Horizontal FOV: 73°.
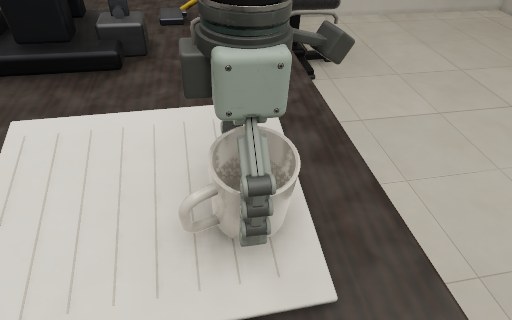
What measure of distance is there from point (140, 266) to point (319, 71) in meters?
2.27

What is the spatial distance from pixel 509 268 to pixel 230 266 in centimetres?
135.8

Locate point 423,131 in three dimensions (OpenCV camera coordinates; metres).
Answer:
(0.921, -0.157, 1.902)

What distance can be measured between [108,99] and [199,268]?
38.7 centimetres

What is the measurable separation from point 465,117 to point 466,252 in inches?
40.35

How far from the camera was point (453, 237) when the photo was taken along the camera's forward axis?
136.1 cm

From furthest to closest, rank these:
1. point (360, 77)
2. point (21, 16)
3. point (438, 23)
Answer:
1. point (438, 23)
2. point (360, 77)
3. point (21, 16)

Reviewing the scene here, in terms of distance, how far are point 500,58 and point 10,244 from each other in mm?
3279

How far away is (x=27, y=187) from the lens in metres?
0.38

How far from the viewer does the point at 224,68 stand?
218 millimetres

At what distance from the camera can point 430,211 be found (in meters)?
1.46

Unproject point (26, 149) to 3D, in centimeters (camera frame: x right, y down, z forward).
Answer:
(-27.1, -1.2, 40.8)

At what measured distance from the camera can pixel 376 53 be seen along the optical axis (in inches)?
105.34

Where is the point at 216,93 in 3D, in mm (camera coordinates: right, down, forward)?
(-26, -44, 231)

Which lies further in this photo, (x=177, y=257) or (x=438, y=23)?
(x=438, y=23)

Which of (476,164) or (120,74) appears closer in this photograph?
(120,74)

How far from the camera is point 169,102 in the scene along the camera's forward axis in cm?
59.1

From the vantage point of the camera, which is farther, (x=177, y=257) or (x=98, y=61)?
(x=98, y=61)

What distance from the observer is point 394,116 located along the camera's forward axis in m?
2.01

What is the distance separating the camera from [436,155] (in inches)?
68.76

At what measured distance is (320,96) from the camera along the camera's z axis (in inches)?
24.48

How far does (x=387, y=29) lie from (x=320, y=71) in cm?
111.8

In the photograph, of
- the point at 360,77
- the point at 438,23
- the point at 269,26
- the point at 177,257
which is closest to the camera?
the point at 269,26
